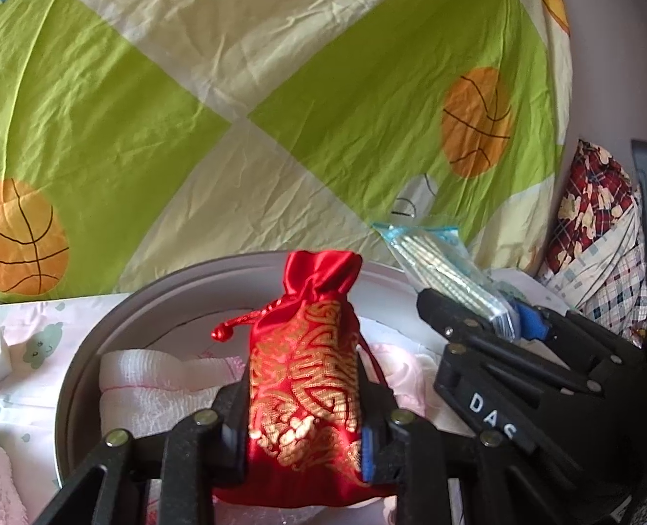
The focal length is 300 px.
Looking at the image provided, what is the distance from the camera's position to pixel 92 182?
20.1 centimetres

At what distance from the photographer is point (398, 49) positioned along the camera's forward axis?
257 millimetres

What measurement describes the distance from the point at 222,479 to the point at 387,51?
0.355m

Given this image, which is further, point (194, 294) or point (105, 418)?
point (194, 294)

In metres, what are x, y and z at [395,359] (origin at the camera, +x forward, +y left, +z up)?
(0.190, -0.049, -0.065)

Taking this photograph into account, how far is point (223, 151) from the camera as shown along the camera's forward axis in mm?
251

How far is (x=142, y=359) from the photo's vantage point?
0.137 meters

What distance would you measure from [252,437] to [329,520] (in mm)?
91

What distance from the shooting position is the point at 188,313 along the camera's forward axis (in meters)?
0.225

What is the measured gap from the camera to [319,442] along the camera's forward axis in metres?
0.073

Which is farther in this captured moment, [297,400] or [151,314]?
[151,314]

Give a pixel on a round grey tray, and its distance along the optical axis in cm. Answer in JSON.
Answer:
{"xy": [84, 372], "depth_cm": 11.6}

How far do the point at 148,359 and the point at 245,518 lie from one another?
0.100 m

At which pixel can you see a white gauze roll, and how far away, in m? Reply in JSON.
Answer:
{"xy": [137, 387], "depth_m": 0.125}

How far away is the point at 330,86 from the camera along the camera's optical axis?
0.835 feet

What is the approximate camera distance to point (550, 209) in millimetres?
390

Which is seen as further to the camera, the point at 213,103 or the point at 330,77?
the point at 330,77

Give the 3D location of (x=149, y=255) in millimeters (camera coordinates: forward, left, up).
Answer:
(278, 184, 10)

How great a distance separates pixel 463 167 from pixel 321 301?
0.330 metres
